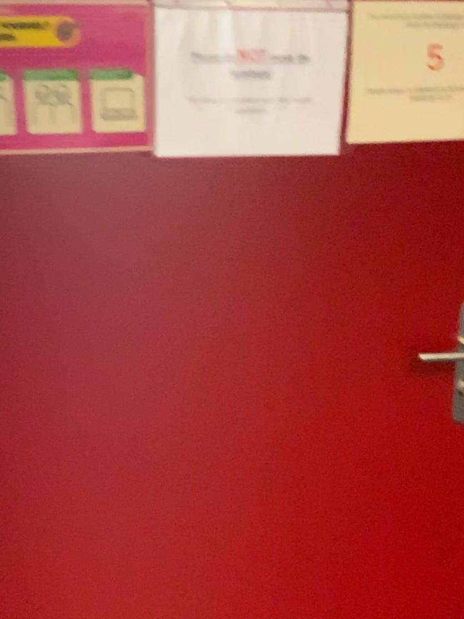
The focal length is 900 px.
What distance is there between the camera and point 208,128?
1.40 meters

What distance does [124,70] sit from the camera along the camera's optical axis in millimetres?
1341

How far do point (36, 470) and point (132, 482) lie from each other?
0.17 m

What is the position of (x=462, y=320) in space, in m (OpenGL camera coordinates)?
(0.41, -0.02, -1.62)

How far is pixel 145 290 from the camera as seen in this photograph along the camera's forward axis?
144 cm

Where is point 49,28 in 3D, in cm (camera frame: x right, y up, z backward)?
(-26, 40, -129)

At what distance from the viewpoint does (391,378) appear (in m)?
1.61

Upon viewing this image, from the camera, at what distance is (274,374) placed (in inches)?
60.8

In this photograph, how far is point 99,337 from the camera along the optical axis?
144 cm

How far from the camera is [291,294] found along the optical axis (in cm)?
151

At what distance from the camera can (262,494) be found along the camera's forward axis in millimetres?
1598

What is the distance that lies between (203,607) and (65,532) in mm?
308

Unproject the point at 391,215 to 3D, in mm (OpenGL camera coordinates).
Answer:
(266, 156, -1526)

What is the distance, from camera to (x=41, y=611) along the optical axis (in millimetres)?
1546

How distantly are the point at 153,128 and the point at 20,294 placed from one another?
33 cm
